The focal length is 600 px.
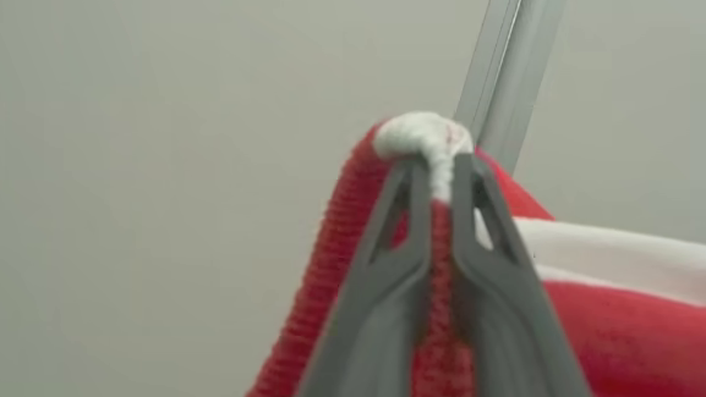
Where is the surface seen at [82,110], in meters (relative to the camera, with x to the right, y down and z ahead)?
(-0.182, -0.061, 0.433)

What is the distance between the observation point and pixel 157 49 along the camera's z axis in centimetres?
43.8

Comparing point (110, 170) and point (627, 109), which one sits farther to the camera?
point (627, 109)

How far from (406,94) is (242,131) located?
0.435 ft

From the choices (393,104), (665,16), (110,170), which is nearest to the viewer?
(110,170)

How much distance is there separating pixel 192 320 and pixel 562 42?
15.26 inches

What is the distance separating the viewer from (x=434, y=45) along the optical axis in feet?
1.603

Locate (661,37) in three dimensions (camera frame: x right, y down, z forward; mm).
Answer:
(305, -159, 543)

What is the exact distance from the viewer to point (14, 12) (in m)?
0.416

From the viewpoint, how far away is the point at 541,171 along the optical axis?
532 mm

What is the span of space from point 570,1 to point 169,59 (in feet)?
1.137

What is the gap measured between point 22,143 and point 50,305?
0.369ft

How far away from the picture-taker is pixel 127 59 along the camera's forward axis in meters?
0.435

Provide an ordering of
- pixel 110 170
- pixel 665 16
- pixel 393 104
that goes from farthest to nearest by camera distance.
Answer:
pixel 665 16 > pixel 393 104 > pixel 110 170

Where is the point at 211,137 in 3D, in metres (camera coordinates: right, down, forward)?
(-0.102, -0.046, 0.457)

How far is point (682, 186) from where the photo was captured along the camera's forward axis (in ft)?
1.877

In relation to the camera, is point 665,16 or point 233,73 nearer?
point 233,73

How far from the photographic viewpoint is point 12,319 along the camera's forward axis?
44.7 cm

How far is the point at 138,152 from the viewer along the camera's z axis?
0.446 meters

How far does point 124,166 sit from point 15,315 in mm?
121

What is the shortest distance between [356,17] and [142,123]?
0.175 meters

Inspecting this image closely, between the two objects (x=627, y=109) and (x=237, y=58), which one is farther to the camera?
(x=627, y=109)

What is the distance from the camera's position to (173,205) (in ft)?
1.501
